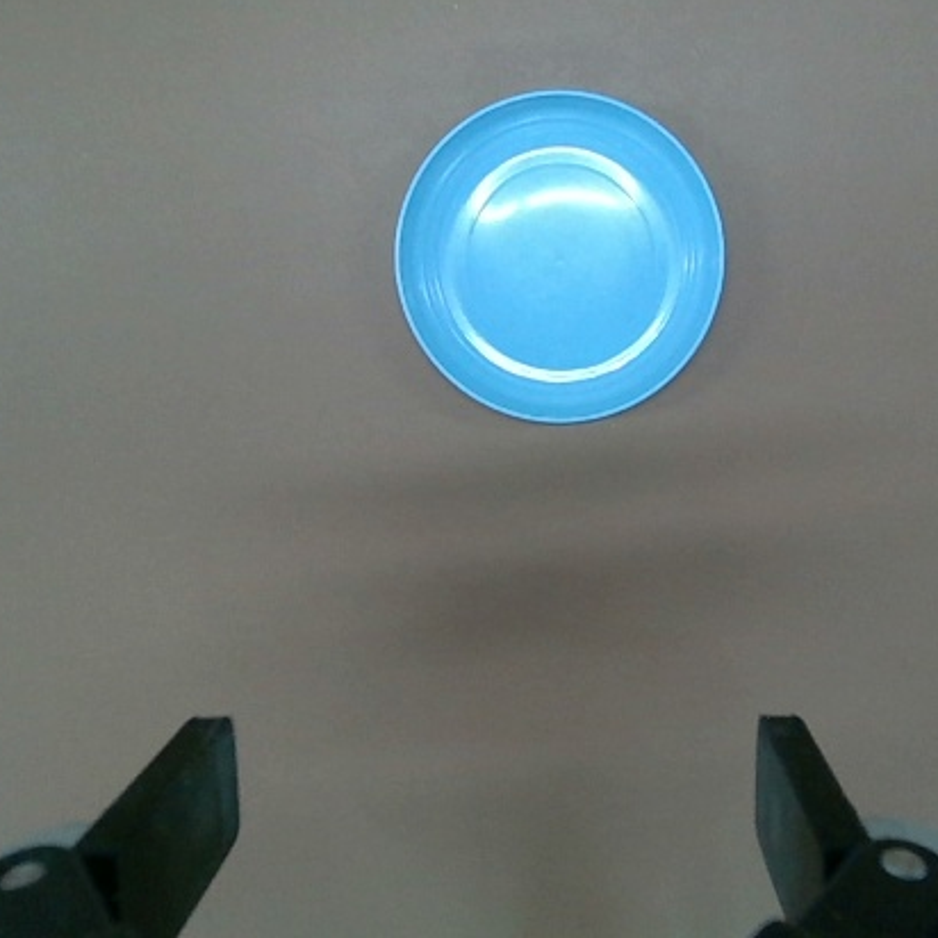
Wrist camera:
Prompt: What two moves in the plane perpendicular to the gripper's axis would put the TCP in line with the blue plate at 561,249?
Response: The gripper should go 0.5 in right and 4.8 in up.

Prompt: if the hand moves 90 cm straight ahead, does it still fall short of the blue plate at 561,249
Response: no

